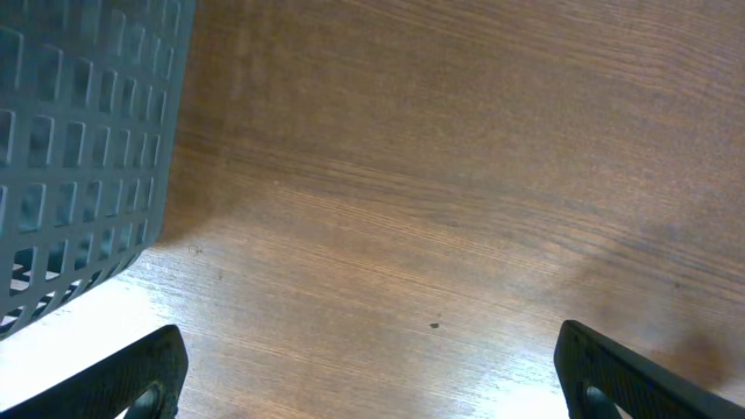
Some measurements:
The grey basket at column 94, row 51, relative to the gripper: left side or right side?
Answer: From what I can see, left.
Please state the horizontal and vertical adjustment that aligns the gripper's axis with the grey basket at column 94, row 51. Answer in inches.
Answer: Go 6.6in left and 2.3in up.
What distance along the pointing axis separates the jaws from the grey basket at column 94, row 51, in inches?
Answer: Estimated 6.8in.
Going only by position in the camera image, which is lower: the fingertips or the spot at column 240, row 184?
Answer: The fingertips are lower in the camera image.
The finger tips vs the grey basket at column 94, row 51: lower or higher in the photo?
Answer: The finger tips are lower in the photo.
